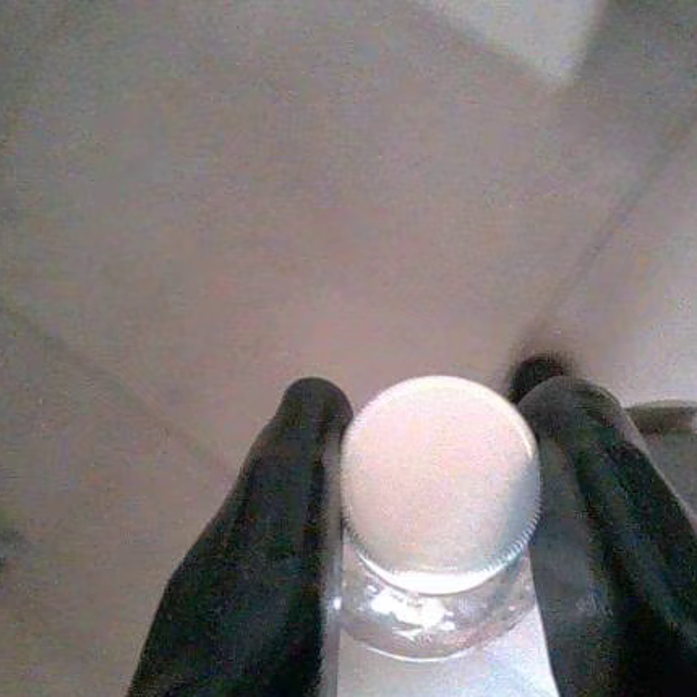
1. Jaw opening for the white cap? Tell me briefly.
The white cap: about 0.026 meters.
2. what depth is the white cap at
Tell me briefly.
Approximately 0.084 meters.
